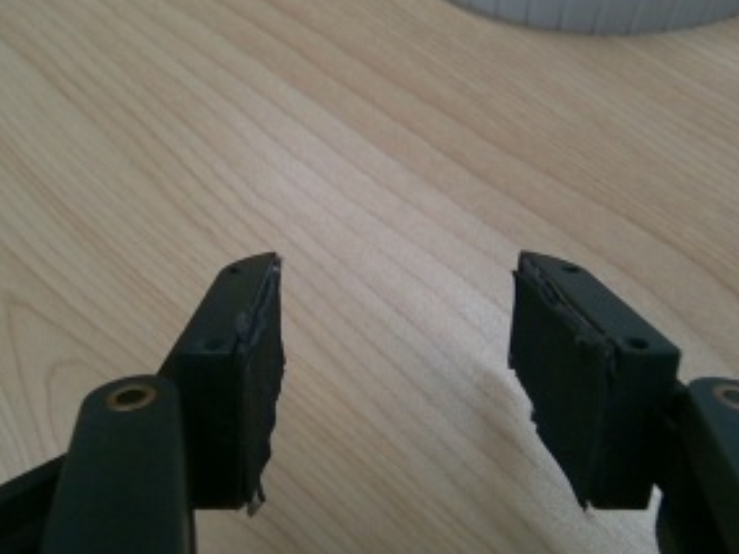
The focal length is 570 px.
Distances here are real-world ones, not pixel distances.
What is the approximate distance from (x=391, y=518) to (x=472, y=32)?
5.81 inches

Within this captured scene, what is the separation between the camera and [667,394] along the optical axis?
7.2cm

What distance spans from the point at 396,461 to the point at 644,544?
5.5cm

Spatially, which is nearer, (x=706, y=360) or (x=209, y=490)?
(x=209, y=490)

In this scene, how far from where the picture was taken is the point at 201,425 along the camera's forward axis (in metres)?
0.07

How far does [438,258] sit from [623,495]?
0.282 ft

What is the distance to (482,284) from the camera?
150 millimetres

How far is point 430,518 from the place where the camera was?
5.13 inches

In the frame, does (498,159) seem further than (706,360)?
Yes

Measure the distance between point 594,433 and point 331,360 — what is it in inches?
3.24

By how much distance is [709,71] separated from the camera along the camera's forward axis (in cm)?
16.5

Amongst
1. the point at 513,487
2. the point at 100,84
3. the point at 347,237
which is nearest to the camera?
the point at 513,487

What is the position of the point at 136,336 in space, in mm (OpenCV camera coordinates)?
(-66, 17, 158)

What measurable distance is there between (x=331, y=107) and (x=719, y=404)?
0.14 metres

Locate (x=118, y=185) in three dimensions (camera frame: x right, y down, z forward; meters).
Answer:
(-0.081, -0.030, 0.179)

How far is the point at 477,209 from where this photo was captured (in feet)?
0.52

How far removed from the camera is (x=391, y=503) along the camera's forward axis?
5.22 inches

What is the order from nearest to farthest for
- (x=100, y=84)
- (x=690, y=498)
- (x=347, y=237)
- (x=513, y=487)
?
(x=690, y=498), (x=513, y=487), (x=347, y=237), (x=100, y=84)

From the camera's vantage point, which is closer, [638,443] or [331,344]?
[638,443]

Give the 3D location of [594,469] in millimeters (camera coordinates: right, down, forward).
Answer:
(30, 25, 76)

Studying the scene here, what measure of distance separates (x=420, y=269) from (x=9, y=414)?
0.12m

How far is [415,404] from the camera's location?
5.53 inches

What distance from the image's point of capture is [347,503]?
0.439 ft
